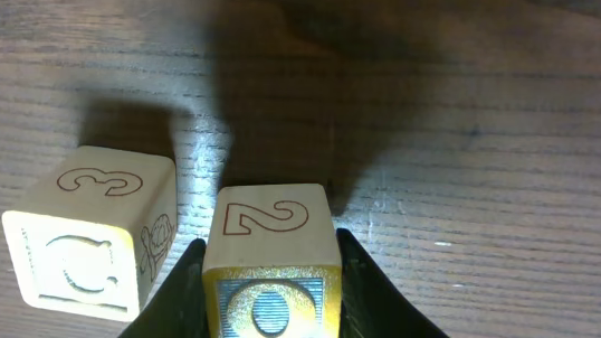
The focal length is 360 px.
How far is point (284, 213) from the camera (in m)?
0.091
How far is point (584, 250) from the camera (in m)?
0.101
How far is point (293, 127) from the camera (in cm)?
9.4
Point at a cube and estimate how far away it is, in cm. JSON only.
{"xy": [89, 224], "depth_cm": 7.6}
